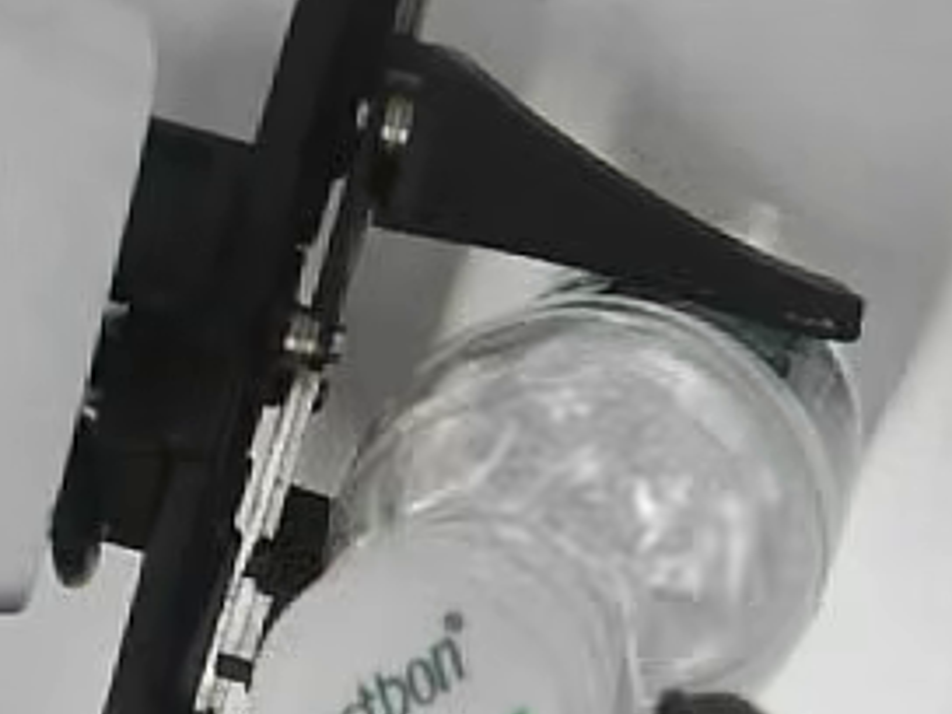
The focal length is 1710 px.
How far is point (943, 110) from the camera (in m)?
0.29
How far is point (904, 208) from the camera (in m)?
0.29
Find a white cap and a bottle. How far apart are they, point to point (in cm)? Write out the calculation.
White cap: pixel (435, 687), depth ≈ 15.4 cm
Bottle: pixel (589, 519), depth ≈ 19.3 cm
Difference across the image ≈ 2.6 cm
Depth difference = 19.3 - 15.4 = 3.9 cm
Total distance = sqrt(difference across the image^2 + depth difference^2) = sqrt(2.6^2 + 3.9^2) = 4.7 cm
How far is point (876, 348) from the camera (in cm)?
29.8
